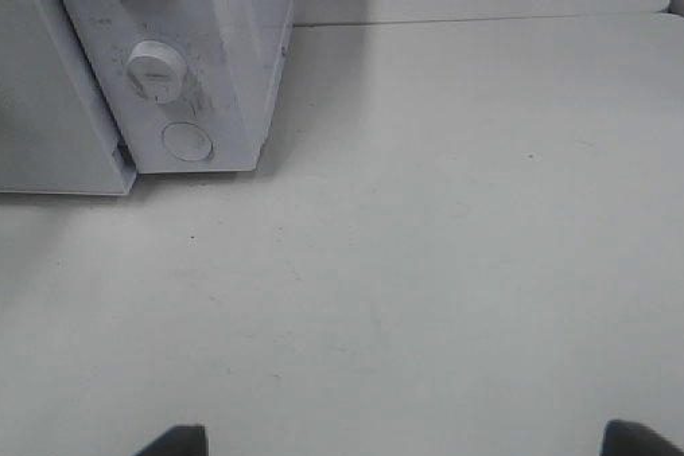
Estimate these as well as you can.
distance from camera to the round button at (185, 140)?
about 49.9 centimetres
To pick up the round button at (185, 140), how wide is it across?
about 3.6 centimetres
